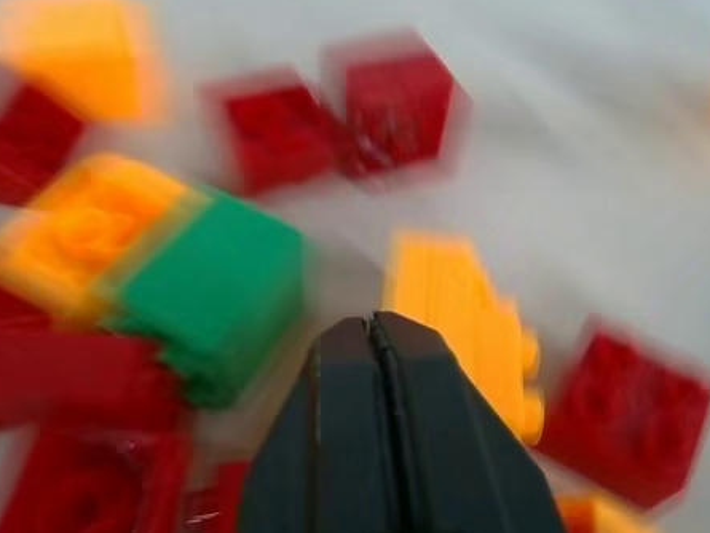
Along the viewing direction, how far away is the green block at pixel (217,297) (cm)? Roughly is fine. 13 cm
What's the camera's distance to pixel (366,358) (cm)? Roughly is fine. 8 cm
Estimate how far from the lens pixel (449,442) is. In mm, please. 65 mm
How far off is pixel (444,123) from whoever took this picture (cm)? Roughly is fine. 19 cm
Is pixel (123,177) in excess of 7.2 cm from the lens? yes
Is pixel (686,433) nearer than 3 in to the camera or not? no
